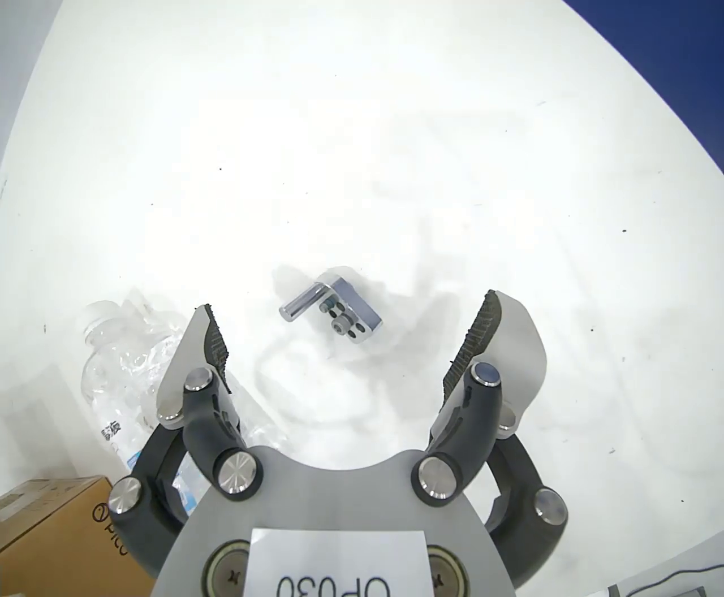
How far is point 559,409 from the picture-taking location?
139 millimetres

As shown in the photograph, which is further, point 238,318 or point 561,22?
point 238,318

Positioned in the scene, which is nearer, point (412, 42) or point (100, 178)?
point (412, 42)

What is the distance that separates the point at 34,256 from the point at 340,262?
29.5 centimetres

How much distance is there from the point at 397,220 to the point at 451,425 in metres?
0.108

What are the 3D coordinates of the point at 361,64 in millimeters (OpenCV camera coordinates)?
(10, -122, 137)

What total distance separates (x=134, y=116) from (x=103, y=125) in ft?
0.108

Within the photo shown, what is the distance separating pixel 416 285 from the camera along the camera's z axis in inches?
5.89

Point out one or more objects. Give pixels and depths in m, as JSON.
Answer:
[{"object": "pin", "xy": [340, 312], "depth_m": 0.147}]

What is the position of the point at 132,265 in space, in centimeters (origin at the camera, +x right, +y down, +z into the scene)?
(-16.0, -2.2, 20.7)

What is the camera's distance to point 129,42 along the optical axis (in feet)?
0.567

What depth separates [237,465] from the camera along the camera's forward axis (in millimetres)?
62

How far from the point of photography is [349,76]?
140 millimetres

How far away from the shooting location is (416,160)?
138mm

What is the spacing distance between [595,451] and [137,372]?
0.280 metres

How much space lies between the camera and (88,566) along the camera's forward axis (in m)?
0.222

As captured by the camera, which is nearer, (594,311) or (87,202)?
(594,311)

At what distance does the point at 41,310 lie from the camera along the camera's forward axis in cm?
25.3
